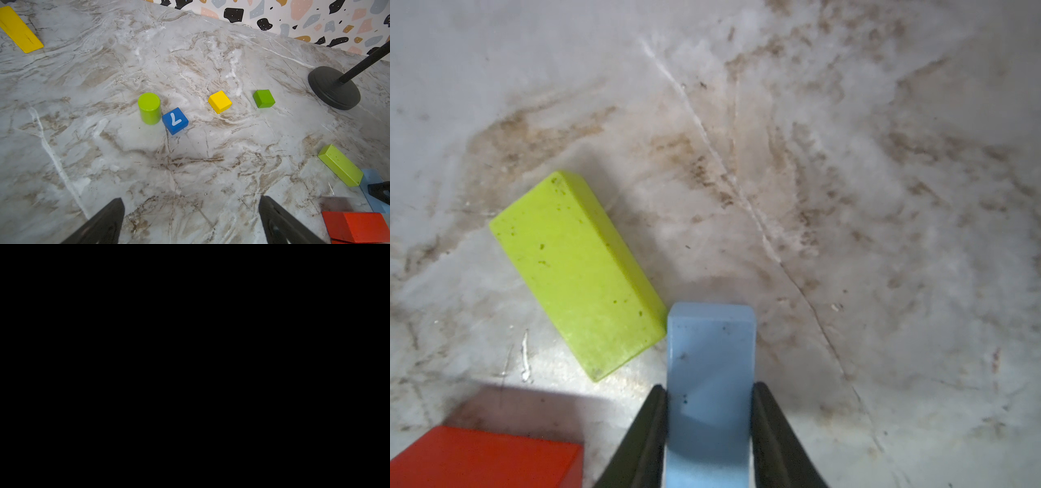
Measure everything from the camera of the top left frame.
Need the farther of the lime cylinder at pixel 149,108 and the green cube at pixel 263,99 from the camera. The green cube
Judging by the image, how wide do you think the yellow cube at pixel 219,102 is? 3.2 centimetres
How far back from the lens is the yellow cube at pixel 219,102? 23.8 centimetres
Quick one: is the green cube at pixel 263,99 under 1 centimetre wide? No
